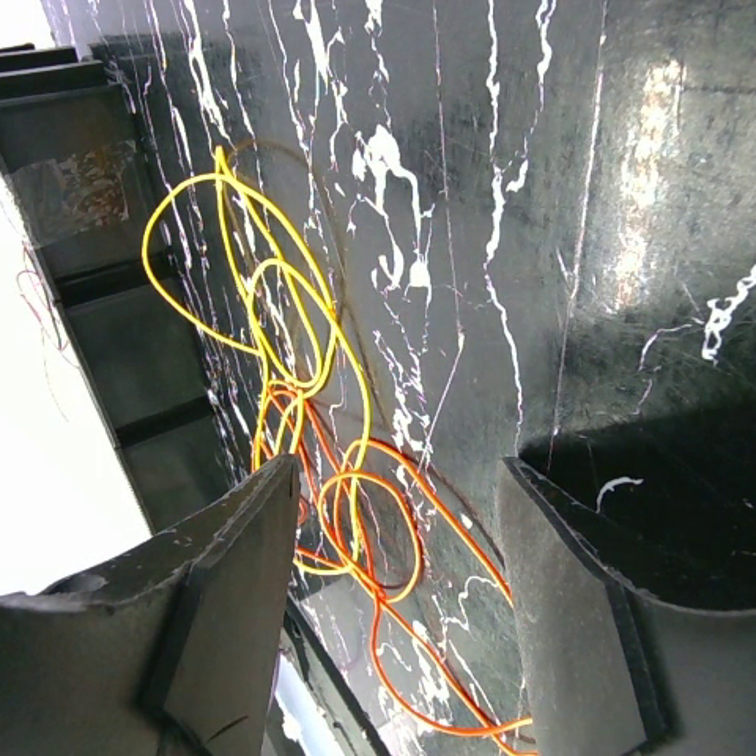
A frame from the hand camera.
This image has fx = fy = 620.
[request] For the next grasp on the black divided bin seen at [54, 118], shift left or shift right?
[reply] left
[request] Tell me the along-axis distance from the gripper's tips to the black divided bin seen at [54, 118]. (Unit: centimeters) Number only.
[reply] 24.9
